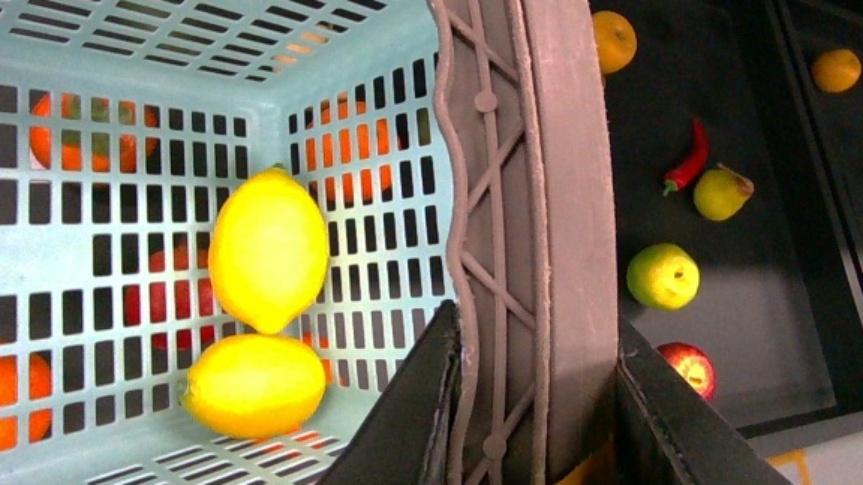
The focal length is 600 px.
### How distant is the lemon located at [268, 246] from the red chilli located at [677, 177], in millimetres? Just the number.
644

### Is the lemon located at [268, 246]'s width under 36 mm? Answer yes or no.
no

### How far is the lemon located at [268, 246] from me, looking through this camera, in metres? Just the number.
0.307

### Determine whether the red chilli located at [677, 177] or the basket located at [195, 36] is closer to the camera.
basket

